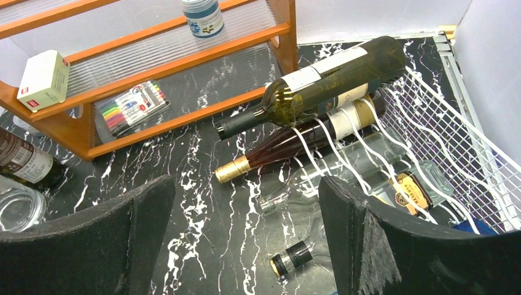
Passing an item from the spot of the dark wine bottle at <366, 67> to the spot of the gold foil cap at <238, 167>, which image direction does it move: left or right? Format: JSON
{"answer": "left"}
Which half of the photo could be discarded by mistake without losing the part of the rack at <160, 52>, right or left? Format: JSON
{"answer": "right"}
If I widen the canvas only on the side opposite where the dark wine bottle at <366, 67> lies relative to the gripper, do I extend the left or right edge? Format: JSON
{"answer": "left"}
